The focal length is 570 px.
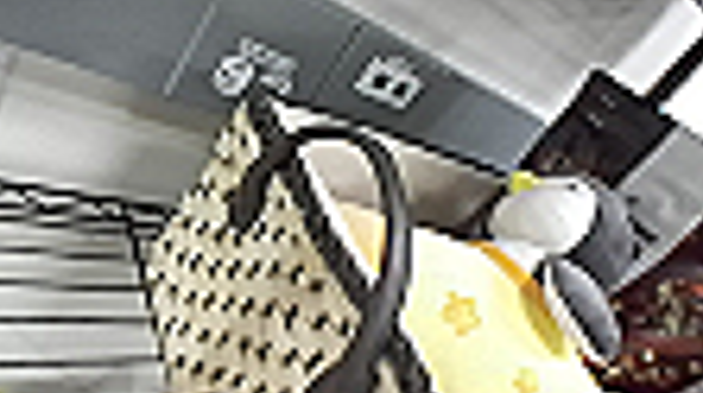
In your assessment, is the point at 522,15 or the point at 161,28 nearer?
the point at 161,28

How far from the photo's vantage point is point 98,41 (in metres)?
0.386

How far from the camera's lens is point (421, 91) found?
0.568 m

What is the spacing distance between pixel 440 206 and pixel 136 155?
0.291m

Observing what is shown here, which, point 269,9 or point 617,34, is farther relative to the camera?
point 617,34

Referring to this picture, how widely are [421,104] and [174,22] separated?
0.269m

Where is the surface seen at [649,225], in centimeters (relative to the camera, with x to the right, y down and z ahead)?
(23.1, 2.2, 46.8)

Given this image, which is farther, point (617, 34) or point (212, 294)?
point (617, 34)

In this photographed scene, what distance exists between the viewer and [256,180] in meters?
0.324

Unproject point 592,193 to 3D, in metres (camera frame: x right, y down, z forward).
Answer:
(0.165, -0.003, 0.409)

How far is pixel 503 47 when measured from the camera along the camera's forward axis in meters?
0.651

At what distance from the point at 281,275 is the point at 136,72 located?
0.214 metres

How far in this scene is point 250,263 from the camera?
332mm

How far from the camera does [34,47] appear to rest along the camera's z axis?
36.8 cm

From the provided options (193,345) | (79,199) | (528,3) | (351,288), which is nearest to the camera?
(351,288)

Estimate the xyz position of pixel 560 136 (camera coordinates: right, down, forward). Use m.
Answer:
(0.190, -0.056, 0.538)

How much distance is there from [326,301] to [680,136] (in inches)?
13.46

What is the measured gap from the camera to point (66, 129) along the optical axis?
46.5 cm

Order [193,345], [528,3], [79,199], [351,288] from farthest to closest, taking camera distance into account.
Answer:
1. [528,3]
2. [79,199]
3. [193,345]
4. [351,288]

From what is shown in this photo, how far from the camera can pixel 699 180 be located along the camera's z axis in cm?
45.2

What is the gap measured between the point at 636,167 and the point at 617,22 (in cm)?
30.4

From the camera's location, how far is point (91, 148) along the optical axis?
0.489 meters

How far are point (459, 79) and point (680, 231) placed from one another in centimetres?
23.8
